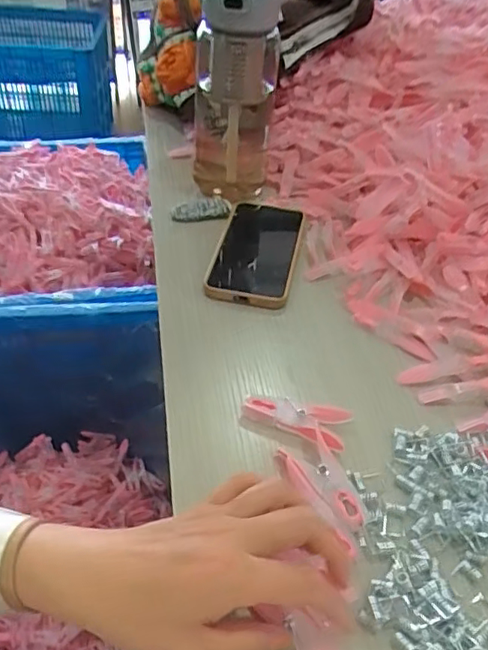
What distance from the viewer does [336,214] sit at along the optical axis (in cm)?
65.4

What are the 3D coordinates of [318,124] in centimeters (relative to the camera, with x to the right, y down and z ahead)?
(8.4, -22.3, 72.7)

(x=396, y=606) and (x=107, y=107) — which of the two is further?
(x=107, y=107)

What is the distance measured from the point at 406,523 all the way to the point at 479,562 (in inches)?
1.88

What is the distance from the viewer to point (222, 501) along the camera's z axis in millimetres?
311

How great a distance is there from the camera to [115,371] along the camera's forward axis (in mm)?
1076

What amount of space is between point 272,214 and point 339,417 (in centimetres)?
31.4

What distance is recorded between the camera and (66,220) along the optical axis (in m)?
1.180

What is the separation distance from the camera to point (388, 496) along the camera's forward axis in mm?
383

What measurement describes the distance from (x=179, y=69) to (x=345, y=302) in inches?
15.87

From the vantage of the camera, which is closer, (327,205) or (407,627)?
(407,627)

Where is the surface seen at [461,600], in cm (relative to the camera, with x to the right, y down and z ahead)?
(12.7, 16.0, 32.5)

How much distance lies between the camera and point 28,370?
104.9 centimetres

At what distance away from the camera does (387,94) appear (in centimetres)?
73.2

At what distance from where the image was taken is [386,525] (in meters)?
0.365

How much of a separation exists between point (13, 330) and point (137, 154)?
67.9 centimetres

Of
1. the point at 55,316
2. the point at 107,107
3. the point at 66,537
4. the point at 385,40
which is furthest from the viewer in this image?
the point at 107,107

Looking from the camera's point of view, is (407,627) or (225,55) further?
(225,55)

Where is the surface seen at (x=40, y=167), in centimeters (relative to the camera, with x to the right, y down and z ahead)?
(-44.4, -33.1, 133.9)

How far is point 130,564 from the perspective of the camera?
0.889 feet

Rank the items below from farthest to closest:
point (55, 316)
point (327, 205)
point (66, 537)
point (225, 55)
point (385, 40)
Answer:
point (55, 316) → point (385, 40) → point (327, 205) → point (225, 55) → point (66, 537)

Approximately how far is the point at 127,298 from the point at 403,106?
0.547 m

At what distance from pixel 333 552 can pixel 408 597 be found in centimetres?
6.6
